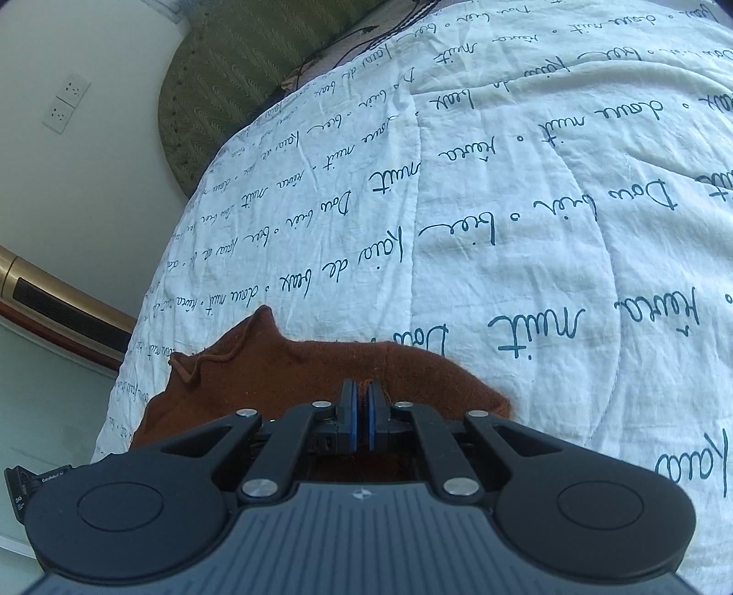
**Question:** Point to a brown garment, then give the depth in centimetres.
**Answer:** (275,366), 23.9 cm

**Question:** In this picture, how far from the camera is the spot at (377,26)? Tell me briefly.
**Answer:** The spot at (377,26) appears at a camera distance of 67.0 cm.

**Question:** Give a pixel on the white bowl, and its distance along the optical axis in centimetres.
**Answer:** I can't spot any white bowl.

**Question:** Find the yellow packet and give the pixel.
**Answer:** I don't see any yellow packet in this image.

